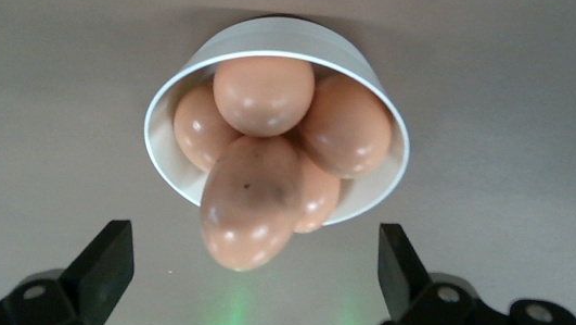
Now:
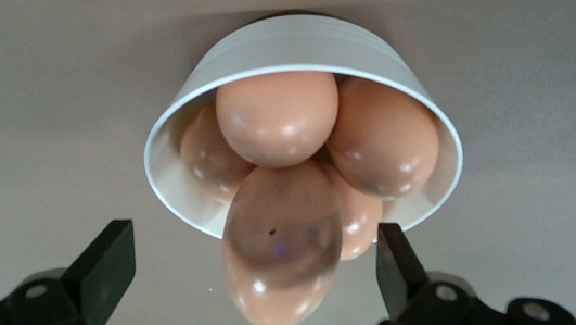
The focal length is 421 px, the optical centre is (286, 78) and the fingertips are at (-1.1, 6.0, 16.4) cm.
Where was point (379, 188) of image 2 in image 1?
[337, 166]
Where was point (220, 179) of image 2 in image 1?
[206, 148]
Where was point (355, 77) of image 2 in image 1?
[331, 72]
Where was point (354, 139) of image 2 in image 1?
[322, 124]
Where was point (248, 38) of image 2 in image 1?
[247, 30]
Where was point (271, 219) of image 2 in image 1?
[247, 176]
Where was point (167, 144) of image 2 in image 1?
[164, 112]
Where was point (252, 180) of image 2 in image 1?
[234, 147]
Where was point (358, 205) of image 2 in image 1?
[319, 184]
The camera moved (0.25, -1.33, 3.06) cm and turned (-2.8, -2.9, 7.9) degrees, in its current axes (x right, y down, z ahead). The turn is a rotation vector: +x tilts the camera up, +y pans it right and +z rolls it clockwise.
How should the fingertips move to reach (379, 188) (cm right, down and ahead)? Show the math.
In image 1: (337, 166)
Lens distortion: small
With the camera's turn undone = (337, 166) rotated by (2.8, 2.9, -7.9) degrees = (368, 136)
Shift in y = 136 - 188 = -52 px
Pixels from centre = 136 - 78 = 58 px
Depth = (focal length × move down - pixels from centre × move ahead) / shift = (421 × (-1.33) - 58 × 3.06) / (-52) = (-559.93 - 177.48) / (-52) = -737.41 / (-52) = 14.2 cm
Right of the camera = (x - centre x) × depth / focal length = (379 - 286) × 14.2 / 421 = 3.1 cm
Down from the camera = (y - centre y) × depth / focal length = (188 - 78) × 14.2 / 421 = 3.7 cm
Offset = (right, down, depth) - fingertips = (3.1, 3.7, 14.2) - (-1.1, 6.0, 16.4) = (4.2, -2.3, -2.2) cm
Between the fingers? no
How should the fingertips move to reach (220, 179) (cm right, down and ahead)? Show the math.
In image 1: (206, 148)
Lens distortion: small
With the camera's turn undone = (206, 148) rotated by (2.8, 2.9, -7.9) degrees = (237, 135)
Shift in y = 135 - 179 = -44 px
Pixels from centre = 135 - 78 = 57 px
Depth = (focal length × move down - pixels from centre × move ahead) / shift = (421 × (-1.33) - 57 × 3.06) / (-44) = (-559.93 - 174.42) / (-44) = -734.35 / (-44) = 16.7 cm
Right of the camera = (x - centre x) × depth / focal length = (220 - 286) × 16.7 / 421 = -2.6 cm
Down from the camera = (y - centre y) × depth / focal length = (179 - 78) × 16.7 / 421 = 4.0 cm
Offset = (right, down, depth) - fingertips = (-2.6, 4.0, 16.7) - (-1.1, 6.0, 16.4) = (-1.5, -2.0, 0.3) cm
Between the fingers? no
